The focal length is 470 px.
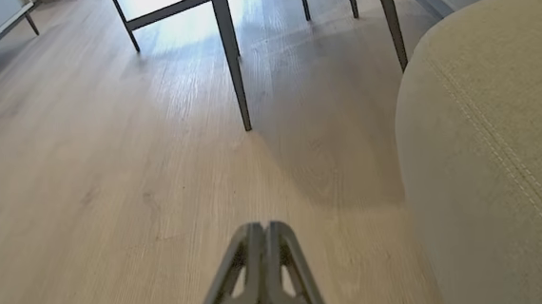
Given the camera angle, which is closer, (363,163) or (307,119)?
(363,163)

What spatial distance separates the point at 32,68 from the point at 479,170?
2224 millimetres

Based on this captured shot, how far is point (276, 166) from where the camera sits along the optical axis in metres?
0.957

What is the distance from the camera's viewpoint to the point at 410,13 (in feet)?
4.399

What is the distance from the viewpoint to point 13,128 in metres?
1.611

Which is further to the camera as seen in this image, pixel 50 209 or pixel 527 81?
pixel 50 209

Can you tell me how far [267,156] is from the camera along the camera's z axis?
0.994 metres

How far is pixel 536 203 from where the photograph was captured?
283 mm

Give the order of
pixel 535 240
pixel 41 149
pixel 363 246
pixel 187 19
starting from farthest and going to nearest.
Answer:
pixel 187 19 > pixel 41 149 > pixel 363 246 > pixel 535 240

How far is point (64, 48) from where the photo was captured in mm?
2243

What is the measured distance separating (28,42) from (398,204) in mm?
2558

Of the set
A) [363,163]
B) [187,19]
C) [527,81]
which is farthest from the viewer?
[187,19]

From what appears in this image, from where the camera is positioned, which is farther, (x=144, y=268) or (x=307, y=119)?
(x=307, y=119)

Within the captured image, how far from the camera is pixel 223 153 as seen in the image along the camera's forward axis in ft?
3.481

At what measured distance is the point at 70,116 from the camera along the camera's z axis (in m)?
1.545

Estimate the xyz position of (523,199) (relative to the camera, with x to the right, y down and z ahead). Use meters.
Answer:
(0.157, 0.030, 0.295)

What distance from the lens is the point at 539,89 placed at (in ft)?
1.078

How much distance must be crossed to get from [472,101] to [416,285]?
1.145 feet

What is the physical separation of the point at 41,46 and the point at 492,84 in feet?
8.415

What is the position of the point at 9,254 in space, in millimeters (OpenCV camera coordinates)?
(-571, 224, 1004)

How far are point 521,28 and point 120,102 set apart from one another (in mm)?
1310

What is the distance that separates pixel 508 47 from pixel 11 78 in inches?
89.20

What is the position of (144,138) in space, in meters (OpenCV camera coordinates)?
(-0.341, -0.036, 1.250)
